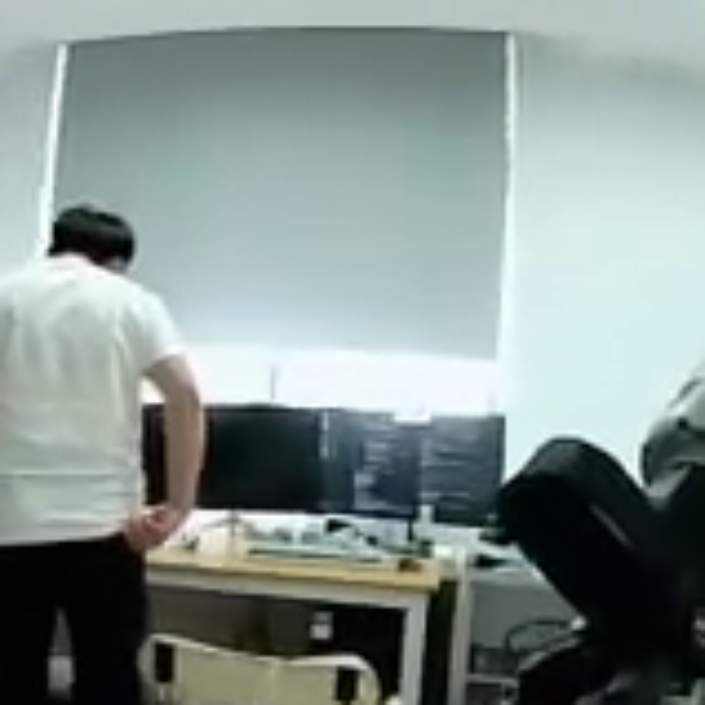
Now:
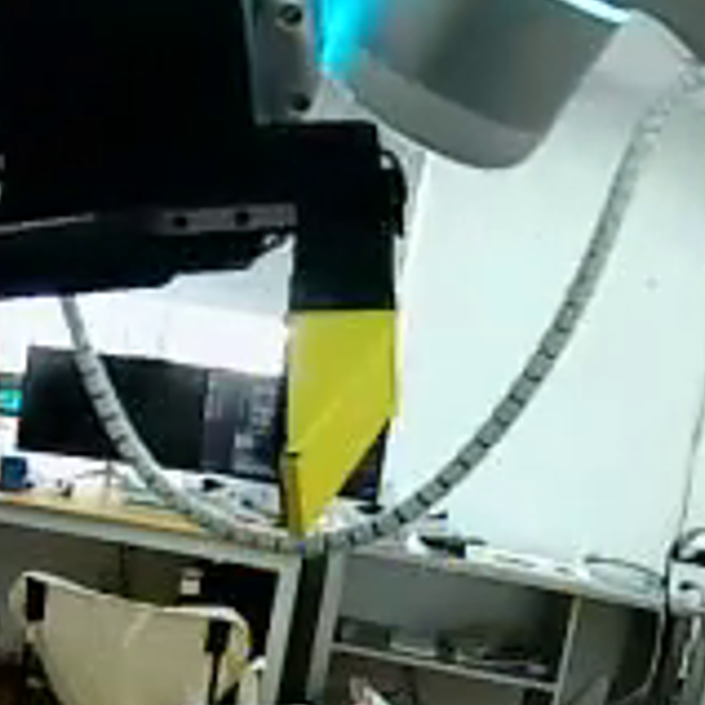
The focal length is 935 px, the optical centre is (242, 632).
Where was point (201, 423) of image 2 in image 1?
[317, 464]
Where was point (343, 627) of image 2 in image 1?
[476, 657]
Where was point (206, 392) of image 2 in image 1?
[318, 433]
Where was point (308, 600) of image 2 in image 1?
[438, 634]
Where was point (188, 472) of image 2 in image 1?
[311, 514]
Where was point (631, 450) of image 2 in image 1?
out of view
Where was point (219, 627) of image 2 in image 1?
[346, 674]
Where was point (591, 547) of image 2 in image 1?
out of view
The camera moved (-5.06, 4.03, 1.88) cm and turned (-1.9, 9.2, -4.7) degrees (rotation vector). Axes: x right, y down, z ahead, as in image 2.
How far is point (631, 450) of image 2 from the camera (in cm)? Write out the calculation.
Match in image 1: out of view, so can't triangulate
Depth by eye: about 288.2 cm
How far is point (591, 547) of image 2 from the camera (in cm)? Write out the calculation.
Match in image 1: out of view, so can't triangulate
Depth by eye: about 294.6 cm
